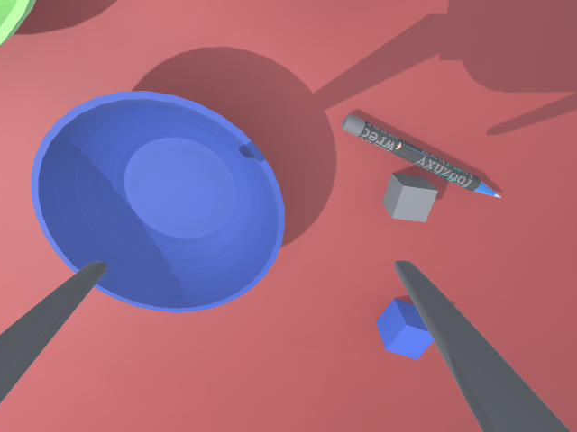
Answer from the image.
How far into the scene is the cube seen at 403,329, counting from the camera in inches? Round it. Digits only. Answer: 8
How far is the block seen at 409,197 from me, looking through this camera in inches? Round it. Digits only. Answer: 7
Range to the point at 239,253 in inches? Round it. Digits only. Answer: 7
Let me know whether the point at 499,108 is farther from the camera than 9 inches. (yes/no) Answer: no
Checking: how far is the cube seen at 403,329 from the pen seen at 415,155 in inches? Round it. Digits only. Answer: 4
What's the range from the camera to the point at 210,374 in inches? Round it. Digits only. Answer: 10
Camera-to-bowl seen at 158,201 range in inches? Round it. Digits only. Answer: 7
